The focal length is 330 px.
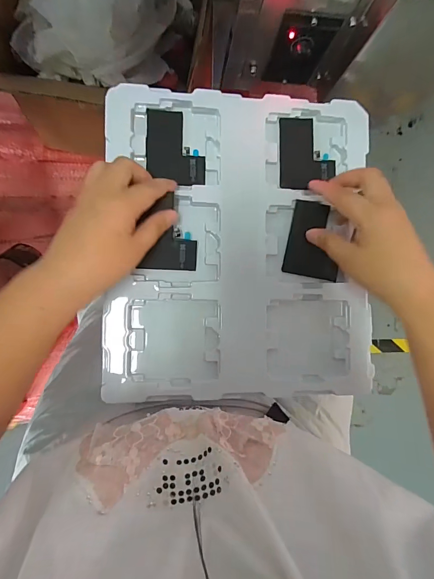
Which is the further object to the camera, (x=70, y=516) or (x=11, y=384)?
(x=11, y=384)

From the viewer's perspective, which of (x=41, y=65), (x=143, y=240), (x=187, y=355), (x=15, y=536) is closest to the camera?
(x=15, y=536)

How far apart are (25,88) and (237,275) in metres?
0.491

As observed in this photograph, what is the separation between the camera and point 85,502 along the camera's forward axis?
175mm

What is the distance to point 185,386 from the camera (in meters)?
0.335

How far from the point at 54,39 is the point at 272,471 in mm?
796

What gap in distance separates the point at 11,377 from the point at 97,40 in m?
0.646

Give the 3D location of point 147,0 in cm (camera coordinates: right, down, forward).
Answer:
(-13.0, -54.3, 62.5)

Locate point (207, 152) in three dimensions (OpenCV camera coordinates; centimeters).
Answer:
(-1.0, -14.5, 35.2)

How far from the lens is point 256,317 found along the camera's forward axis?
344 mm

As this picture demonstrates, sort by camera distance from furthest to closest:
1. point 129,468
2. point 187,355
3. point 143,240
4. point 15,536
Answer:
point 187,355 → point 143,240 → point 129,468 → point 15,536

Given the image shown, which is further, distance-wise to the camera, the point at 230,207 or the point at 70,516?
the point at 230,207

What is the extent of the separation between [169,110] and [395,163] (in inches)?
39.13

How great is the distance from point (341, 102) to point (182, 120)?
0.568 feet

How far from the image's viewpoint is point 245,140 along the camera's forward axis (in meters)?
0.347

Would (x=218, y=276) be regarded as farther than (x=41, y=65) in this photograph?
No

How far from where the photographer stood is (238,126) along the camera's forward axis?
346mm

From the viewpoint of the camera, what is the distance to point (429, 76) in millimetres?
1013

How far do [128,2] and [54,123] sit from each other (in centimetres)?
31.4

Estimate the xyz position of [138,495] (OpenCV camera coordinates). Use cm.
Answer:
(-4.6, 12.0, 19.3)

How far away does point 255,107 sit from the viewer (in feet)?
1.143

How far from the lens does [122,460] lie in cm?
20.1

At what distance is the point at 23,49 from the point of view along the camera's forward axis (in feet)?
2.149
